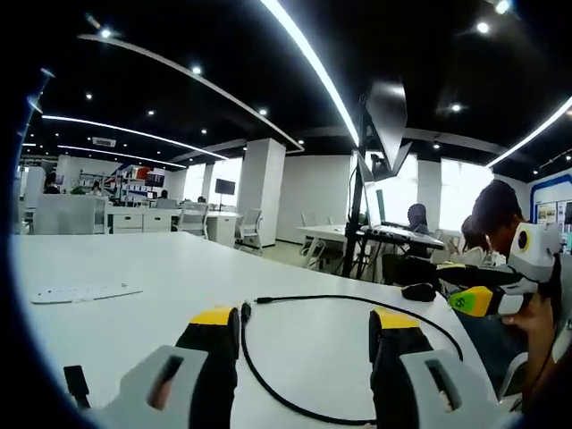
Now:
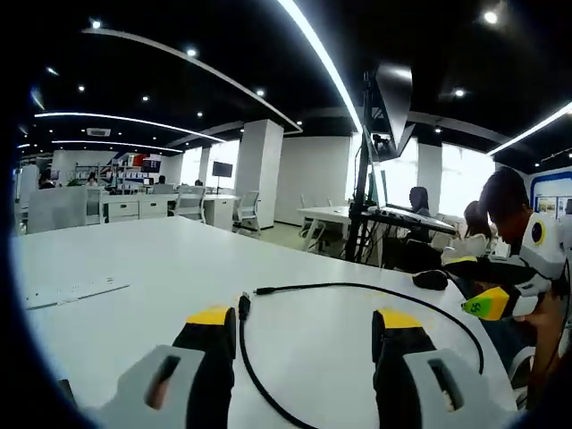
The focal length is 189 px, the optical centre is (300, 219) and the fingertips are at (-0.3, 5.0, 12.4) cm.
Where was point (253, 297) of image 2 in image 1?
[254, 305]
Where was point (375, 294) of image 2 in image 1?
[367, 305]
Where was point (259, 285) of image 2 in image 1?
[260, 295]
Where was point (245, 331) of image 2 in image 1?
[247, 333]
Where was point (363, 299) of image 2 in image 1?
[356, 310]
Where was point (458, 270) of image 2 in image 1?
[447, 276]
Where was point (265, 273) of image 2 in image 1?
[266, 285]
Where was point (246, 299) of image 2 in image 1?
[247, 306]
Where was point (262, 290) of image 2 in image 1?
[262, 299]
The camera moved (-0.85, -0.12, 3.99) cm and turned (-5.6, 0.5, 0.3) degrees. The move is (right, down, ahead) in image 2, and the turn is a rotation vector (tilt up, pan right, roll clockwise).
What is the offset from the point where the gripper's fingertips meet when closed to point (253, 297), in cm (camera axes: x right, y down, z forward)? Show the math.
Match in image 1: (254, 305)
Lens distortion: too large to triangulate
Depth by eye ≈ 27.4 cm
Right of the camera ≈ -7.5 cm
Down from the camera ≈ 12.3 cm
From the fingertips = (right, down, depth) - fingertips = (-7.5, 12.3, 27.4) - (-0.3, 5.0, 12.4) = (-7.2, 7.3, 15.0) cm
Between the fingers? no
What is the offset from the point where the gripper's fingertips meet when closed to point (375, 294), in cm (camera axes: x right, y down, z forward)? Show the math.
Match in image 1: (367, 305)
Lens distortion: too large to triangulate
Depth by eye ≈ 31.4 cm
Right of the camera ≈ 14.0 cm
Down from the camera ≈ 14.0 cm
From the fingertips = (right, down, depth) - fingertips = (14.0, 14.0, 31.4) - (-0.3, 5.0, 12.4) = (14.3, 9.0, 19.0) cm
Between the fingers? no
